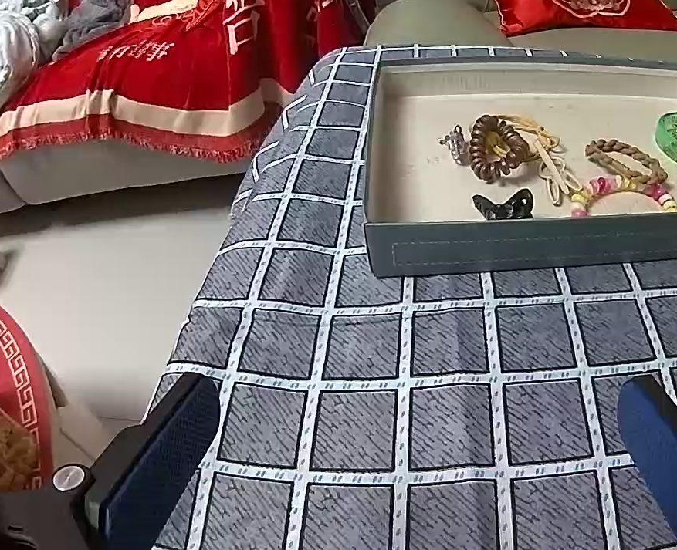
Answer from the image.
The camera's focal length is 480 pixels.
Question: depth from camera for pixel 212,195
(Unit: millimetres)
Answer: ~1289mm

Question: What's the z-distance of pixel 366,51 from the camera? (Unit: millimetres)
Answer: ~463mm

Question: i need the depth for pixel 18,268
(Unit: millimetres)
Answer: ~1232mm

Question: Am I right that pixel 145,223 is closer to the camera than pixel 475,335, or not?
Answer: nope

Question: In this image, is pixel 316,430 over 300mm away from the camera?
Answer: nope

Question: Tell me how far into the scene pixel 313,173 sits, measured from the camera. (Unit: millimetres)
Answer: ~312mm

